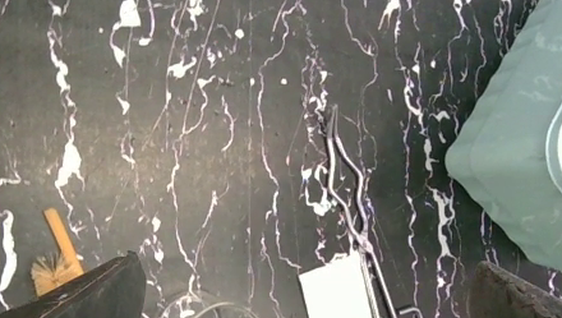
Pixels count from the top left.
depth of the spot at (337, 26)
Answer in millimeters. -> 462
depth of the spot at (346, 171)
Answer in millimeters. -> 458
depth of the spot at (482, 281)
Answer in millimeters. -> 133
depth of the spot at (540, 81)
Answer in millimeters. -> 441
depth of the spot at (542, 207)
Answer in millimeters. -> 426
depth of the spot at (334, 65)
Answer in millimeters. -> 458
